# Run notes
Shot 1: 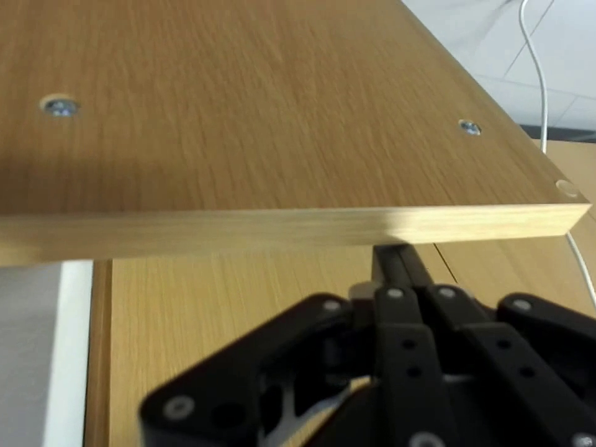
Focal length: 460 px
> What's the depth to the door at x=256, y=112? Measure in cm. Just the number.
17.1
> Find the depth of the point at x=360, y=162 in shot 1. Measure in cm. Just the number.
16.3
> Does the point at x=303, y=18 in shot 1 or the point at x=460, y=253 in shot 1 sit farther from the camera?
point at x=460, y=253 in shot 1
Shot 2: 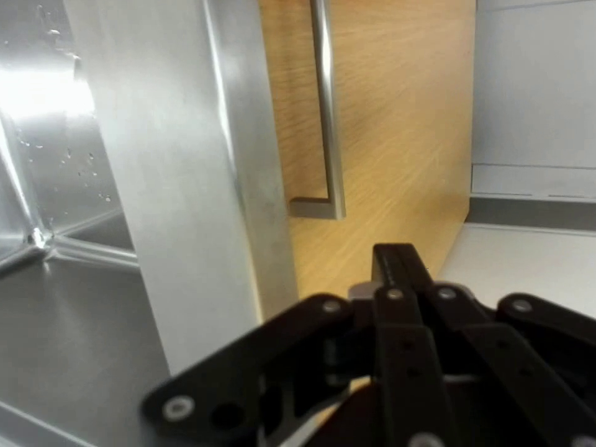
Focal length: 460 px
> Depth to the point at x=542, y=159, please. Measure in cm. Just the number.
90.5
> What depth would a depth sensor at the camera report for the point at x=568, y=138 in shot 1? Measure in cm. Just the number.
145.5
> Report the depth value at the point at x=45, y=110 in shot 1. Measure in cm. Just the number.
14.5
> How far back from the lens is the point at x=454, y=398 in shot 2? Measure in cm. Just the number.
8.9
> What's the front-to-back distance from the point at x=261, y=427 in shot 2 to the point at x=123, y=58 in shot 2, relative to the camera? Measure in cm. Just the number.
9.6
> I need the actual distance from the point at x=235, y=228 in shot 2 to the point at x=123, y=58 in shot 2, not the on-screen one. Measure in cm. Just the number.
8.2
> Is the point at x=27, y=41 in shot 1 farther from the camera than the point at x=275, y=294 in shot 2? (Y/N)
N
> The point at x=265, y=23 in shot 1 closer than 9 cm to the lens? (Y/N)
N
